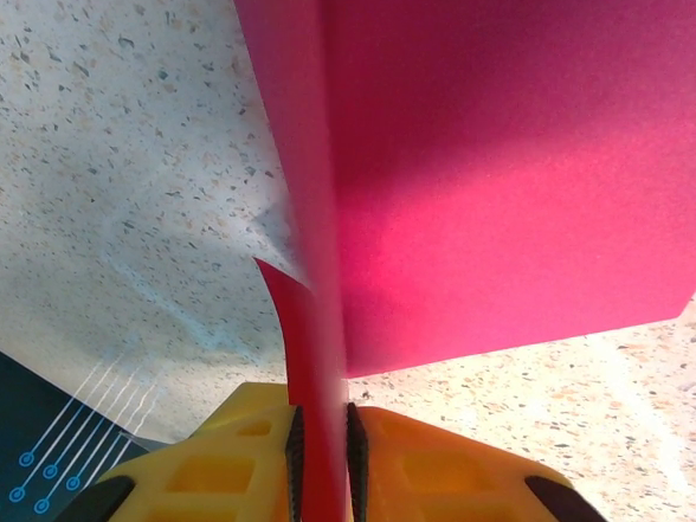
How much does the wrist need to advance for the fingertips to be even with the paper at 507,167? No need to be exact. 2 centimeters in the pointing direction.
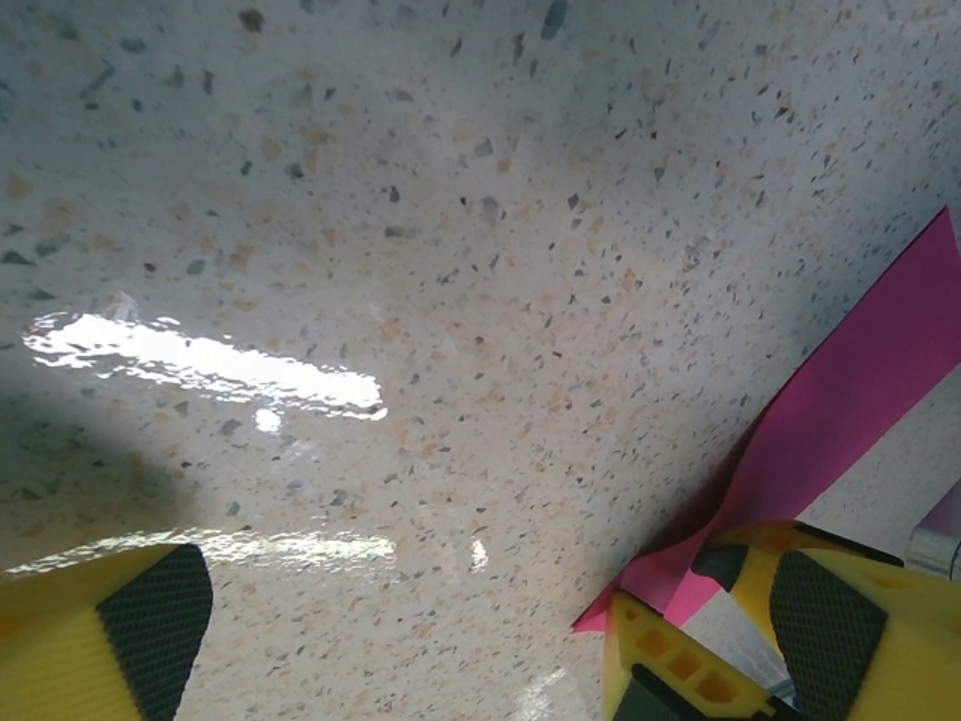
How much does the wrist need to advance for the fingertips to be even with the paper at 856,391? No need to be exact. 13 centimeters in the pointing direction.
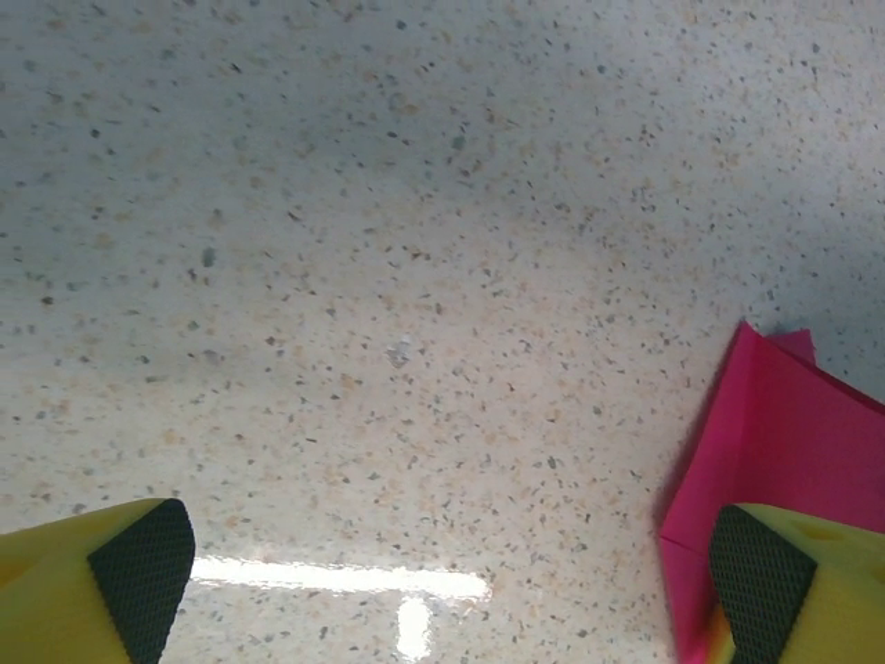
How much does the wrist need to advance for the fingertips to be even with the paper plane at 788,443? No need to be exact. 11 centimeters in the pointing direction.
